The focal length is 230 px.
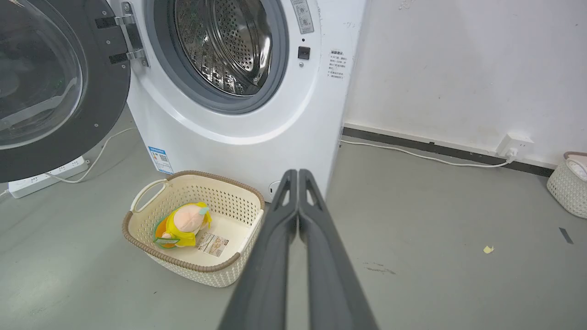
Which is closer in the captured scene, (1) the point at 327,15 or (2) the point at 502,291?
(1) the point at 327,15

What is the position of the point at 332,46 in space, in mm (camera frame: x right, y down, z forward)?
(69, -203, 386)

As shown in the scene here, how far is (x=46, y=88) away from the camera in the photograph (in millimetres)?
428

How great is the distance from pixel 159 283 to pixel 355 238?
21.08 inches

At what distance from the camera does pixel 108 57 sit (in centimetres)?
47.8

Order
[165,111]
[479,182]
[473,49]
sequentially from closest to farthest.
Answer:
[165,111], [473,49], [479,182]

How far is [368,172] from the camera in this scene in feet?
2.934

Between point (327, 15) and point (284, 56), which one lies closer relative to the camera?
point (327, 15)

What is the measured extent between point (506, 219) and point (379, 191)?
0.426 metres

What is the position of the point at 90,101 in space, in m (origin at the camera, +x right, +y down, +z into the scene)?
(-0.451, -0.139, 0.487)

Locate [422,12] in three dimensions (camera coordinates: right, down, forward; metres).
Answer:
(0.430, -0.500, 0.722)

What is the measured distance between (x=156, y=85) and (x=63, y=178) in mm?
594

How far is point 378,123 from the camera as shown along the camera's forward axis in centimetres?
100.1

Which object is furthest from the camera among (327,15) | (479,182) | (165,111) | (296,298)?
(479,182)

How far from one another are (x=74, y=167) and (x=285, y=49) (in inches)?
36.14

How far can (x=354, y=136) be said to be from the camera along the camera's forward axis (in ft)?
3.505

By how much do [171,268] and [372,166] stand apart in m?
0.773

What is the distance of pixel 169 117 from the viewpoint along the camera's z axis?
614 mm

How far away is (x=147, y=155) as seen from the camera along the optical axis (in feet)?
3.024

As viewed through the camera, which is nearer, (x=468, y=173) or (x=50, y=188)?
(x=50, y=188)

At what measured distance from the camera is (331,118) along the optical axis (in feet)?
1.534

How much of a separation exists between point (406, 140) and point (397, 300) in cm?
68.4

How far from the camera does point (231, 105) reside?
1.816ft
